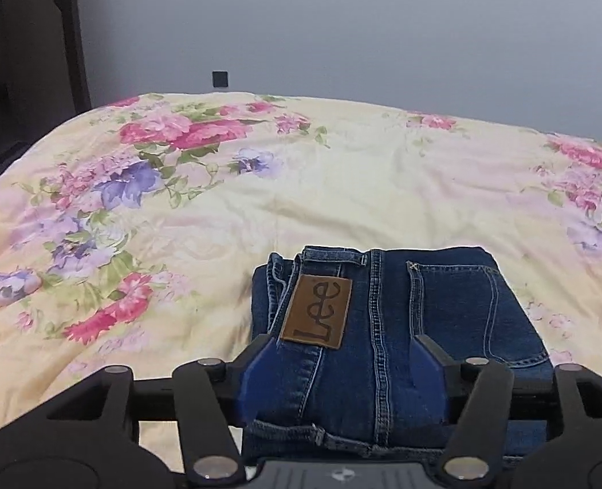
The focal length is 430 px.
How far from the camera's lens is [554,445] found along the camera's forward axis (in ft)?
0.189

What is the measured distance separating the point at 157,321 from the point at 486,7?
1803 mm

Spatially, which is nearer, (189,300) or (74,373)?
(74,373)

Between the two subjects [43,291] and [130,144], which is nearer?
[43,291]

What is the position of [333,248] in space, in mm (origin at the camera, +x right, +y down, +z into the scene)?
(31, 4, 419)

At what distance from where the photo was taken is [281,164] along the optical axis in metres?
0.643

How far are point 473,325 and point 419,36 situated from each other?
1.658 meters

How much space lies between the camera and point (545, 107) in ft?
5.463

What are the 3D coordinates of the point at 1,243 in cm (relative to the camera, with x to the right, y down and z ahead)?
(-41.8, 0.0, 48.7)

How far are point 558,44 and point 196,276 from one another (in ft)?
6.090

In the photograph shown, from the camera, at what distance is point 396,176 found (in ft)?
2.053

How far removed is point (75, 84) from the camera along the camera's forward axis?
1848 mm

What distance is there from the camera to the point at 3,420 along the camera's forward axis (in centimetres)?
28.6

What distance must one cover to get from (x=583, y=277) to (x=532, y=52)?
5.109 ft

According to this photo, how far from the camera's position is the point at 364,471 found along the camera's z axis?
0.060 m

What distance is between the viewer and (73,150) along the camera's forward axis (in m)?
0.681

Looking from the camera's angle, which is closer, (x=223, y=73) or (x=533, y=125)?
(x=533, y=125)

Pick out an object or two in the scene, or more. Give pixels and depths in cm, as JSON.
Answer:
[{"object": "blue jeans", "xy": [397, 312], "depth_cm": 38.4}, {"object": "yellow floral bedspread", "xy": [397, 180], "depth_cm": 61.4}]
